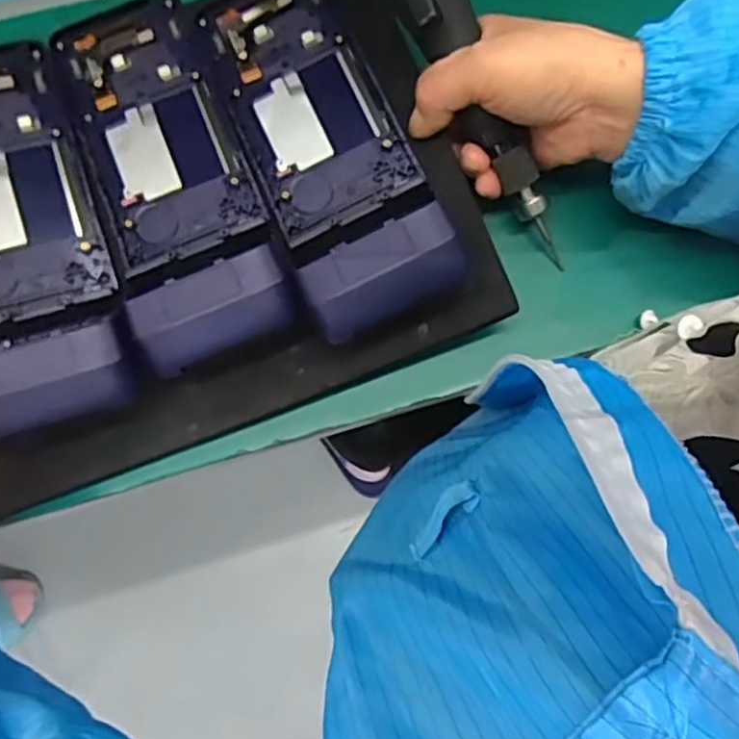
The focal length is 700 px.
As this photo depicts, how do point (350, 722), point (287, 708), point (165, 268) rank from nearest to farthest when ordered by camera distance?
point (350, 722) → point (165, 268) → point (287, 708)

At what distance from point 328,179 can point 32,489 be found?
0.23 meters

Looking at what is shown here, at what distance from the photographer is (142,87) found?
0.41m

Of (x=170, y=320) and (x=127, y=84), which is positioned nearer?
(x=170, y=320)

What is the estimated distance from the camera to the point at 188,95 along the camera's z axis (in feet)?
1.34

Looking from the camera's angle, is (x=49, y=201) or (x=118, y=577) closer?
(x=49, y=201)

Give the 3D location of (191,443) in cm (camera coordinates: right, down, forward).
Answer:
(-9.4, 3.9, 37.8)

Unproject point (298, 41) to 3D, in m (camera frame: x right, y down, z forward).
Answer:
(-0.040, -0.186, 0.401)

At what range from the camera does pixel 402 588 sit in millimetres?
240

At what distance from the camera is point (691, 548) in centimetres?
15.7

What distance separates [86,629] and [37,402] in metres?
0.85

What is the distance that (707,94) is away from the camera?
0.31m

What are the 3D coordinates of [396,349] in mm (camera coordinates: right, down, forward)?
(15, -10, 374)

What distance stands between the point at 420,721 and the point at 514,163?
28.9 centimetres

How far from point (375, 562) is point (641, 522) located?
14.5 cm

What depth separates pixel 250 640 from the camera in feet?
3.62

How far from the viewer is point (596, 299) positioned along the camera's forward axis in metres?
0.41

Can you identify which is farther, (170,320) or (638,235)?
(638,235)

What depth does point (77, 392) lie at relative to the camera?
33.6cm

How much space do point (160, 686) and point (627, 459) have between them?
1048 mm

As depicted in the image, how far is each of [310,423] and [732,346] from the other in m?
0.22

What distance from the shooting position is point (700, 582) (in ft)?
0.49

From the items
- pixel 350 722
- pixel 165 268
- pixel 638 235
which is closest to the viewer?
pixel 350 722
